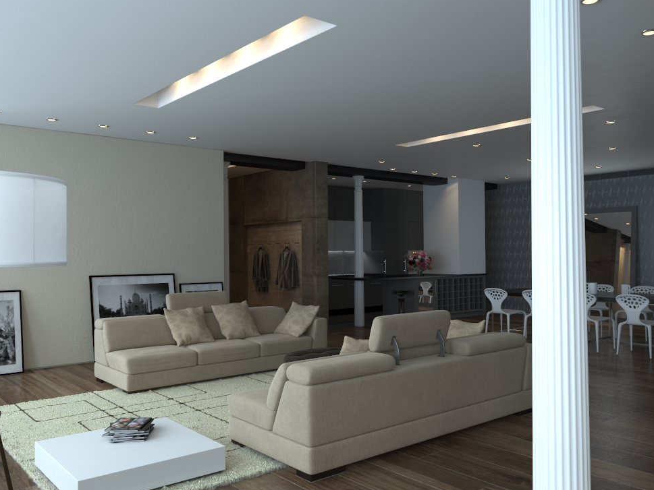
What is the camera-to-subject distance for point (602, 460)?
3.99m

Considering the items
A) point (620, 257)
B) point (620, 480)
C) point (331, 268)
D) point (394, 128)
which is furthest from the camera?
point (331, 268)

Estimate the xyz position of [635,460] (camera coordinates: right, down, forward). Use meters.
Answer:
(2.07, 1.44, 4.00)

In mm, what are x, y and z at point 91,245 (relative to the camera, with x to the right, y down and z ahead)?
(-3095, 0, 7892)

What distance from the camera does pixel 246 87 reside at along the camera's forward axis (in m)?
5.71

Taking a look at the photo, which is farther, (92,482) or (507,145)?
(507,145)

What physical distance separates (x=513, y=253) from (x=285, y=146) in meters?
7.12

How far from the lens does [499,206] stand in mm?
14063

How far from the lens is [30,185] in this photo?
2378mm

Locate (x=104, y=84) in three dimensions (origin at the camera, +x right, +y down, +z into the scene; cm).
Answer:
(-208, -150, 560)

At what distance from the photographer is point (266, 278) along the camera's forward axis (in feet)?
37.7

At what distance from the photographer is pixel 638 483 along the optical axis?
3593 mm

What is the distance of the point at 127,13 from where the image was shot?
13.0 feet

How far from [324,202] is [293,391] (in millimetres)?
6819

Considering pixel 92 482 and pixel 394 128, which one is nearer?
pixel 92 482

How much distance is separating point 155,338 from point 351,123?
3.42m

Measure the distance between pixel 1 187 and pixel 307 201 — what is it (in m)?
8.23

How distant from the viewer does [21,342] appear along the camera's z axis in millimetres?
7233

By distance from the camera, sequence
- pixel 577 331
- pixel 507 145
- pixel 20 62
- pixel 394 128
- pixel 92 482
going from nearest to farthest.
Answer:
pixel 577 331 < pixel 92 482 < pixel 20 62 < pixel 394 128 < pixel 507 145

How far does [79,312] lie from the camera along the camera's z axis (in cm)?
778

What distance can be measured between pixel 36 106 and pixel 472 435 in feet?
17.9

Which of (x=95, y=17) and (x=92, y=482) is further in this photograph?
(x=95, y=17)

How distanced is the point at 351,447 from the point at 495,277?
1099cm
